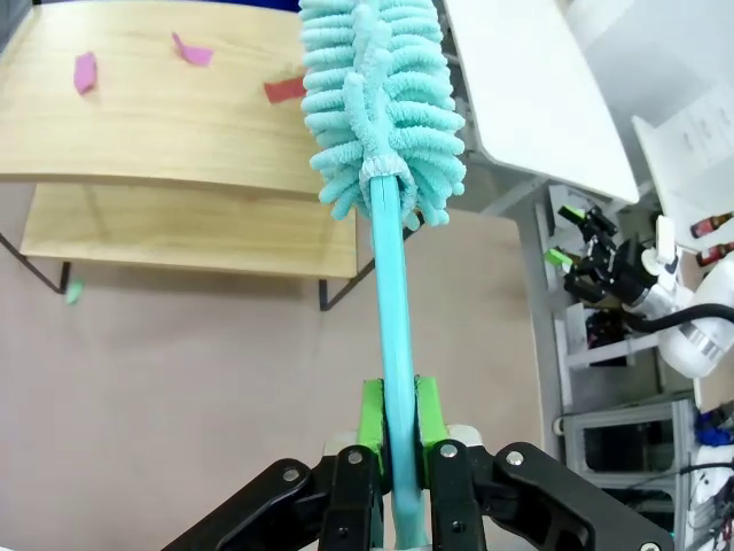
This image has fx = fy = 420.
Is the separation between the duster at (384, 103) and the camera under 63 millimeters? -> nope
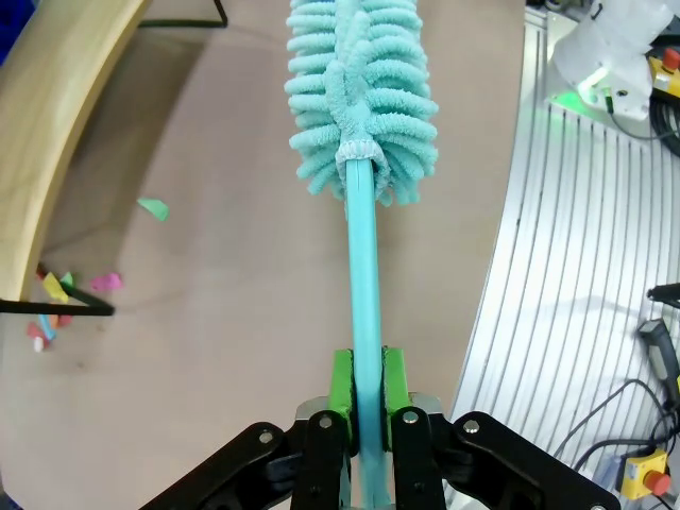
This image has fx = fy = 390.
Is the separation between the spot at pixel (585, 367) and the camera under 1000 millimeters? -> yep
